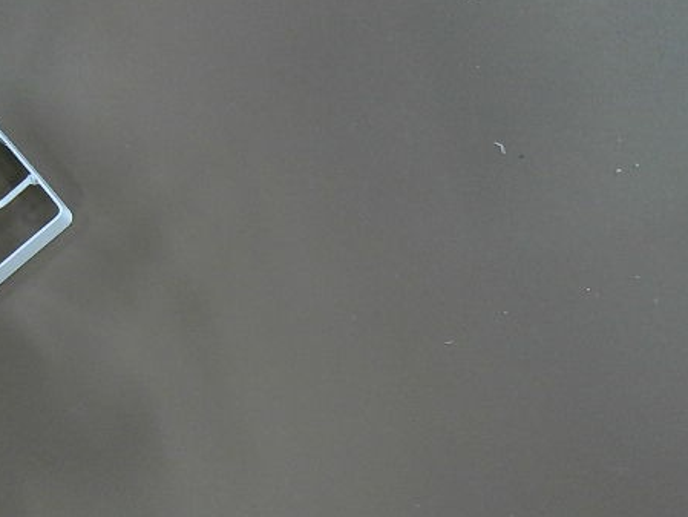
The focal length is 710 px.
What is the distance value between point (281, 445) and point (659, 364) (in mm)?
192

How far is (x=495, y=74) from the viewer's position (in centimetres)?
39.1

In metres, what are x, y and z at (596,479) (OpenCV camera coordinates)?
(0.123, 0.107, 0.347)

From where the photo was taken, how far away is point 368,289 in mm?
367

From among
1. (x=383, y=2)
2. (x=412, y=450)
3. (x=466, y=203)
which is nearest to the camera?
(x=412, y=450)

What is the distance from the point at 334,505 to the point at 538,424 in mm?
108

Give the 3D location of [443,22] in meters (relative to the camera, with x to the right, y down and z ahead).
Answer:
(0.054, -0.127, 0.398)

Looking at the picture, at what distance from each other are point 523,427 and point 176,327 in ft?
0.59

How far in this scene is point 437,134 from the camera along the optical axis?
384 mm

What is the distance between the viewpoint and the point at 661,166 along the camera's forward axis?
1.247 ft

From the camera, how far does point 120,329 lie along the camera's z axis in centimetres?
36.3

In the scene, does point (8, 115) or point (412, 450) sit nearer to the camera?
point (412, 450)

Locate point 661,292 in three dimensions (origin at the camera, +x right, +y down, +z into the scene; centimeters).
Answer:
(15.9, 1.7, 36.6)

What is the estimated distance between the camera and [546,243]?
0.37 meters

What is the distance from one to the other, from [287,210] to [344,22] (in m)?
0.11

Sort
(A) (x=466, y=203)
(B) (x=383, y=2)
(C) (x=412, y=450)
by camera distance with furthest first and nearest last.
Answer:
(B) (x=383, y=2) → (A) (x=466, y=203) → (C) (x=412, y=450)

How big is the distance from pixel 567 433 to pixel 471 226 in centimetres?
11.4

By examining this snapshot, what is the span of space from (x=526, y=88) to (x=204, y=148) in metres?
0.17

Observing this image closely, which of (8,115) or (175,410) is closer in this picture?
(175,410)

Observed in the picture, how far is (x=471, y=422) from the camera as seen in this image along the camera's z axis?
35.3 cm

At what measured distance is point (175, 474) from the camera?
1.140 feet

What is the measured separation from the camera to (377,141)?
1.258 feet

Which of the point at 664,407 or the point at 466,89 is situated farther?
the point at 466,89
